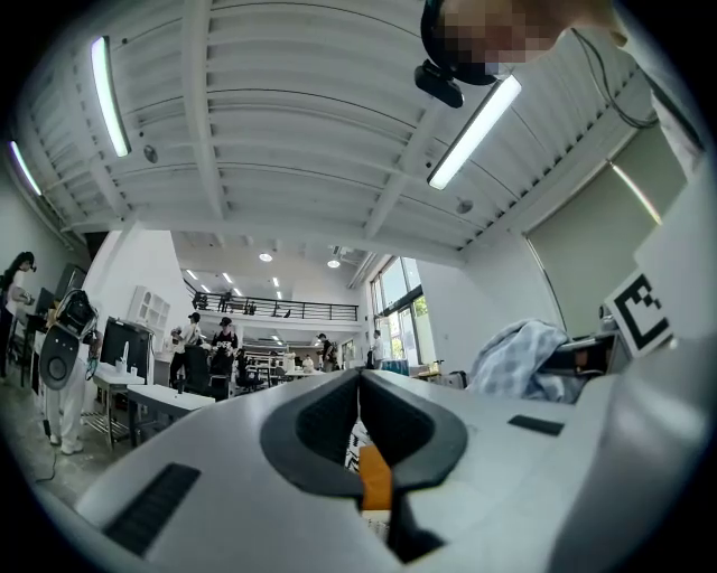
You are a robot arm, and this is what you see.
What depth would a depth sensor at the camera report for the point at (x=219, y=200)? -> 1.52 meters.
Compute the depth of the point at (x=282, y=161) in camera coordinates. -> 1.41 meters.
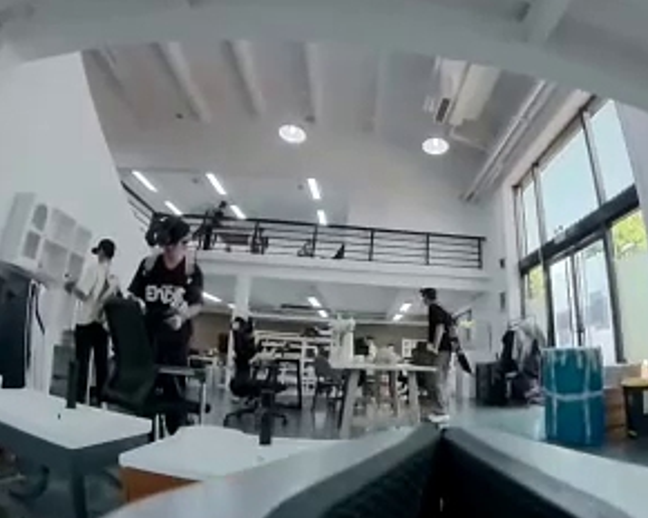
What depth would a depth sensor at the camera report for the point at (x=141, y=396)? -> 1.83 meters.
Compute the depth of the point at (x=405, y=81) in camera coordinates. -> 5.49 meters.
